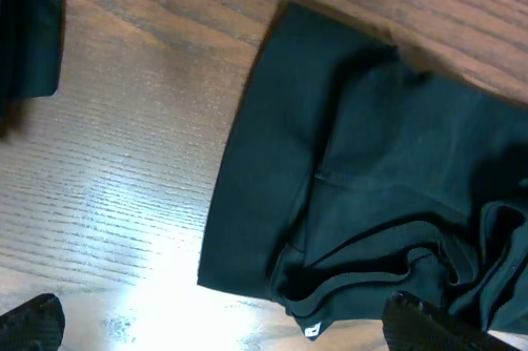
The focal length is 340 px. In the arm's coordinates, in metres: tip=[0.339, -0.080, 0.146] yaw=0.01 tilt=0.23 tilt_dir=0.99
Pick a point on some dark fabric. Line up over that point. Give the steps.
Dark fabric: at (386, 194)
Spot straight below the gripper: (194, 179)
Offset right in the image: about 0.144 m
Offset up in the image: about -0.013 m
Image right, in the arm's axes = (cos(yaw), sin(yaw)) = (cos(0.01), sin(0.01)) = (1.000, 0.010)
Image up, in the arm's axes = (-sin(yaw), cos(yaw)) = (-0.010, 1.000)
Move = offset right * image right + offset up * image up = 0.144 * (1.000, 0.010) + (-0.013) * (-0.010, 1.000) = (0.144, -0.012) m
New position = tip + move = (0.339, -0.080) + (0.144, -0.012) = (0.483, -0.092) m
Length of the move = sqrt(0.144^2 + (-0.012)^2) = 0.144 m
Already lined up (within 0.02 m)? 0.144 >= 0.02, so no
